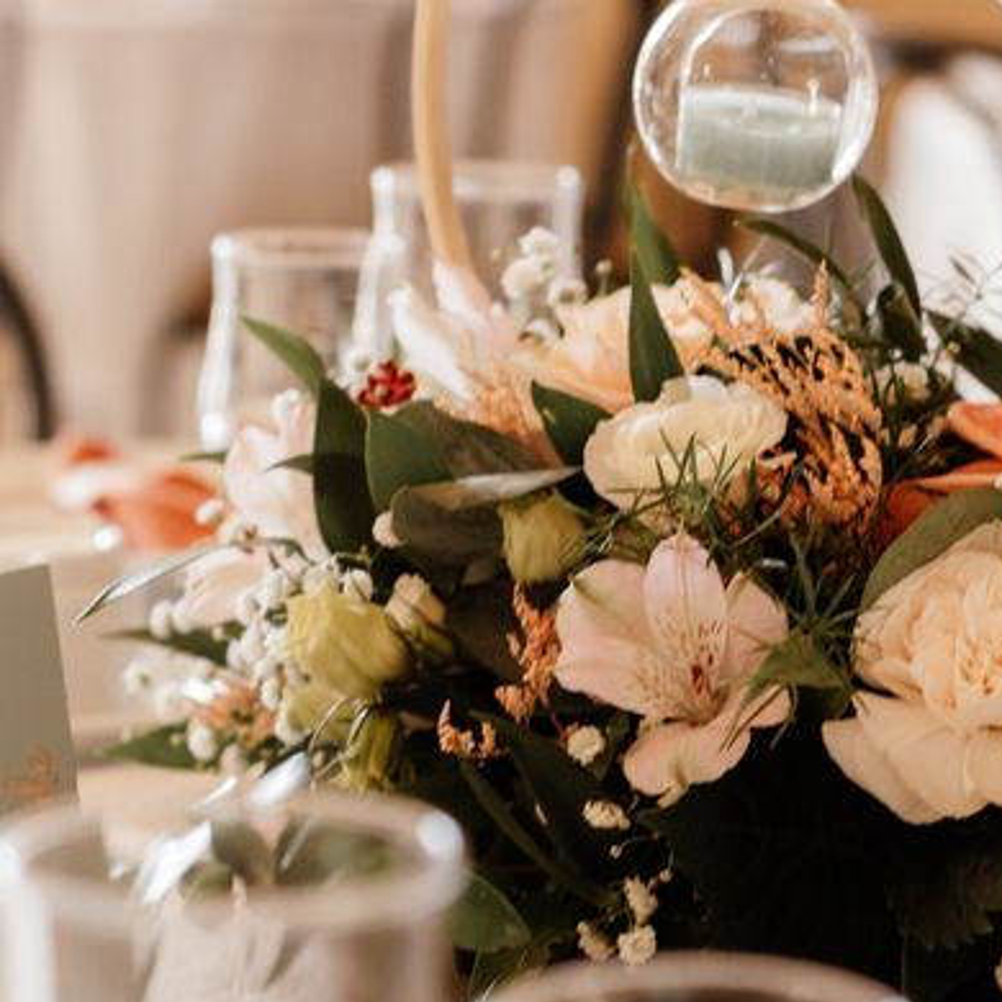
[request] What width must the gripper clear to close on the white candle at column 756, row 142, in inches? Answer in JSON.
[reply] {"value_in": 1.6}
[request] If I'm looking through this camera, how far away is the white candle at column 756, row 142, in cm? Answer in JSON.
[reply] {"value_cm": 97.4}
